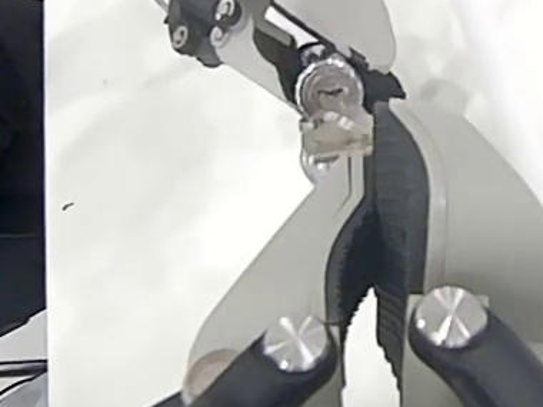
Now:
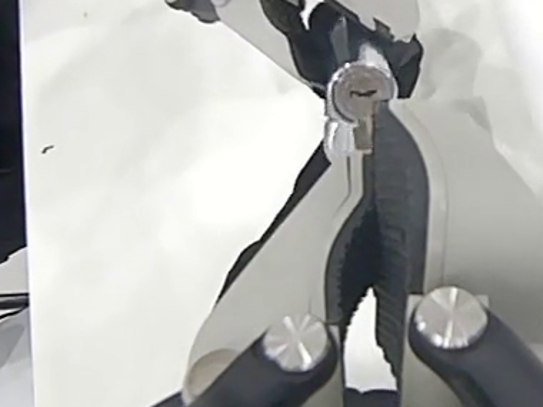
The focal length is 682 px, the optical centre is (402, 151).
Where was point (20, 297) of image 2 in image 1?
[38, 363]
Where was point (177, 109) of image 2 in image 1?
[189, 164]
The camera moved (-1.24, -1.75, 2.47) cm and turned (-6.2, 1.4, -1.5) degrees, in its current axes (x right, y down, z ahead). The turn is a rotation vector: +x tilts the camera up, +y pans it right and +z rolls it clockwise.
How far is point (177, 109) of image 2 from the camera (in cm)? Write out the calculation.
In image 1: (189, 164)
Lens distortion: small
With the camera's turn undone = (189, 164) rotated by (6.2, -1.4, 1.5) degrees = (170, 84)
Disparity in y = 84 - 109 = -25 px
Pixels from centre = 84 - 151 = -67 px
Depth = (focal length * move down - pixels from centre * move ahead) / disparity = (682 * (-1.75) - (-67) * 2.47) / (-25) = (-1193.5 - (-165.49)) / (-25) = -1028.01 / (-25) = 41.1 cm
